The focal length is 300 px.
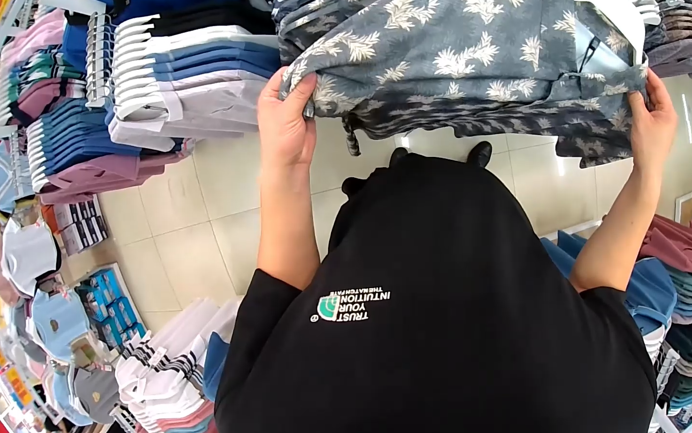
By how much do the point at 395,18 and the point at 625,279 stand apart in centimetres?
47.6

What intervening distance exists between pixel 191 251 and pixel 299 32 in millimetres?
1941

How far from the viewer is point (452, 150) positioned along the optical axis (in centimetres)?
153.3

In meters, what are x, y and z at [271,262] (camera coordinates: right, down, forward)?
(-0.102, 0.063, 0.396)

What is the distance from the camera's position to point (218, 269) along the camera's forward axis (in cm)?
190.1

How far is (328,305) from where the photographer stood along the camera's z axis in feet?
0.85

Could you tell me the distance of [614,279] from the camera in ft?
0.95

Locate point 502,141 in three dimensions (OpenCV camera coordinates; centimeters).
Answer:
(81.9, -39.9, 138.2)

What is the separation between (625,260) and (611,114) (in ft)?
0.70

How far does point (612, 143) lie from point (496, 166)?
3.769 ft

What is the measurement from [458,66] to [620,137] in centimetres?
30.3

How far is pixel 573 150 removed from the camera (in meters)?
0.46

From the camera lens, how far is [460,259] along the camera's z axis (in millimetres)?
256

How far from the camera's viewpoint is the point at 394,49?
0.27m

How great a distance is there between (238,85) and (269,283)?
0.38 metres

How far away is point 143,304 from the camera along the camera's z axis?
1.94 m

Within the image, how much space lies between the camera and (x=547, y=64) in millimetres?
256

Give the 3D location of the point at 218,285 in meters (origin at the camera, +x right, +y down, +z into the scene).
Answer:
(-0.910, 0.487, 1.937)
